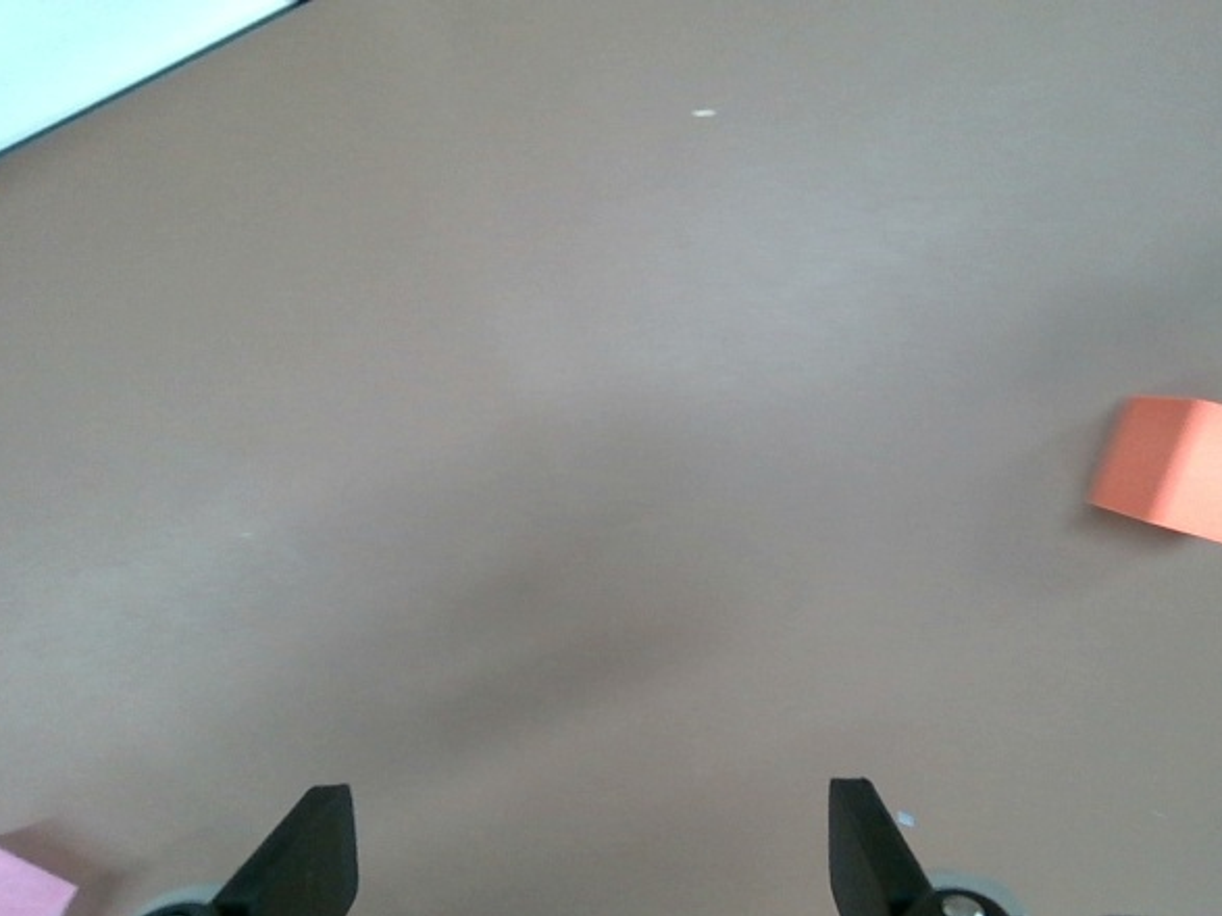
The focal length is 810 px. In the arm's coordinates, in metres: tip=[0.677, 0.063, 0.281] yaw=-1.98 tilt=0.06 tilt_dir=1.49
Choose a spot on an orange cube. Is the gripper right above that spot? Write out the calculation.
Orange cube: at (1193, 467)
Going straight down, the gripper lands at: (649, 541)
Gap right in the picture ≈ 0.257 m
Gap up in the picture ≈ 0.045 m
Picture right, in the arm's axes = (cos(yaw), sin(yaw)) = (cos(-1.98), sin(-1.98)) = (-0.398, -0.917)
Picture up, in the arm's axes = (-sin(yaw), cos(yaw)) = (0.917, -0.398)
Move = gap right × picture right + gap up × picture up = 0.257 × (-0.398, -0.917) + 0.045 × (0.917, -0.398) = (-0.061, -0.254) m
Target = tip + move = (0.677, 0.063) + (-0.061, -0.254) = (0.616, -0.191) m
Distance to move = √((-0.061)² + (-0.254)²) = 0.261 m
Lined up (within 0.02 m)? 0.261 ≥ 0.02, so no
